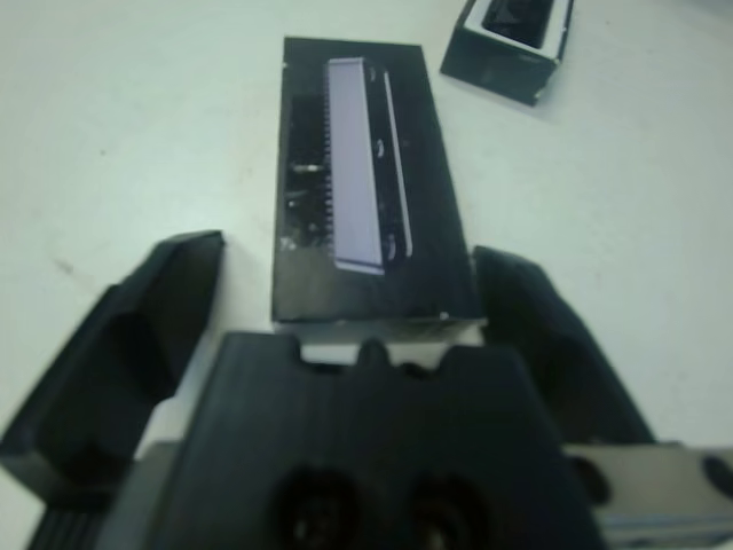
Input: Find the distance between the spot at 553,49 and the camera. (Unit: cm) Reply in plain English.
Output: The distance between the lens and the spot at 553,49 is 14.8 cm.
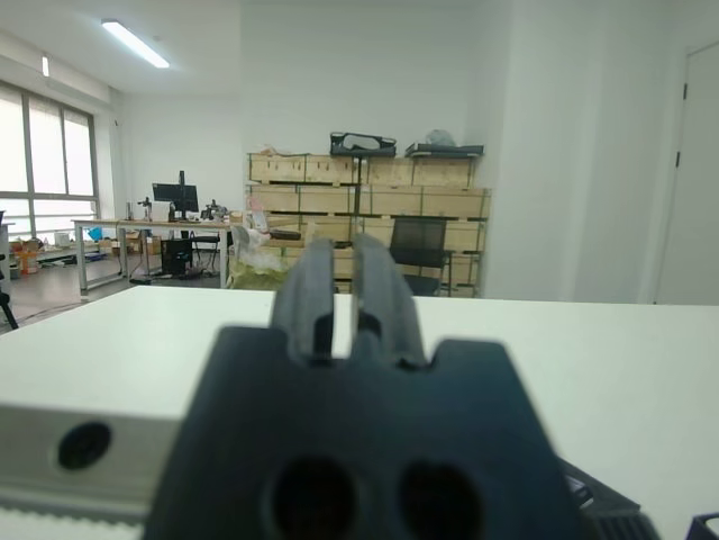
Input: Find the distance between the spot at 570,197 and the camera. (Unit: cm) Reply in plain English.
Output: The distance between the lens and the spot at 570,197 is 255.9 cm.
